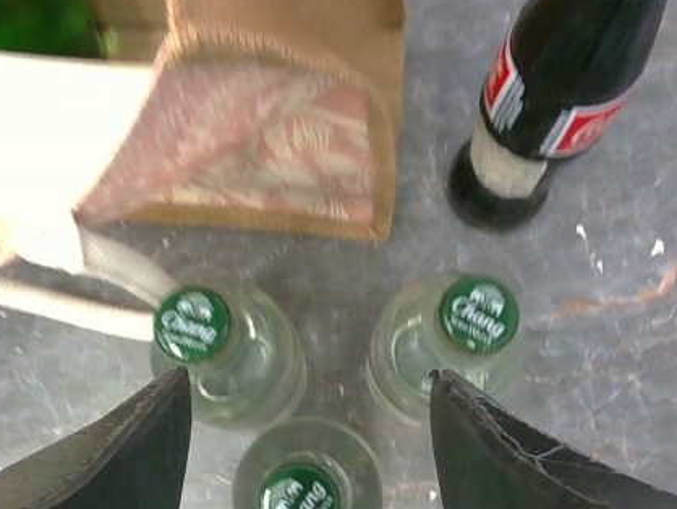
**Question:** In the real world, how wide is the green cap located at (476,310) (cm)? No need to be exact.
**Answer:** Roughly 3 centimeters

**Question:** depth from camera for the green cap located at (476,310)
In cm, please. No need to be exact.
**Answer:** Roughly 21 centimeters

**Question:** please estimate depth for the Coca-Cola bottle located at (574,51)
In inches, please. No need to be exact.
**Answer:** Roughly 9 inches

